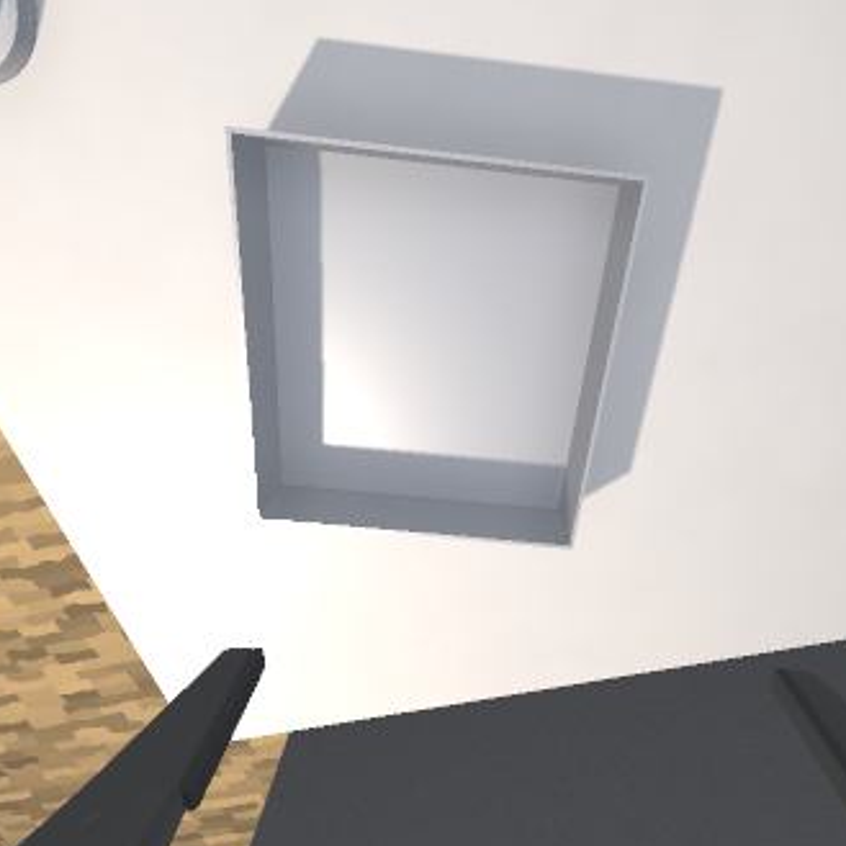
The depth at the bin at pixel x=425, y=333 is 0.413 meters.
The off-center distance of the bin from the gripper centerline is 0.043 meters to the left.
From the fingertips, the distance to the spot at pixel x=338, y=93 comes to 0.388 meters.
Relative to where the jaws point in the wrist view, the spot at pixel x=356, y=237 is 0.059 meters up.
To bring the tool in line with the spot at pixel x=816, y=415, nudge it right.
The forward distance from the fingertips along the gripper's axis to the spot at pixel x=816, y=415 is 0.358 meters.
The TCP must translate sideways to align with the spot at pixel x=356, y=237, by 0.087 meters to the left.
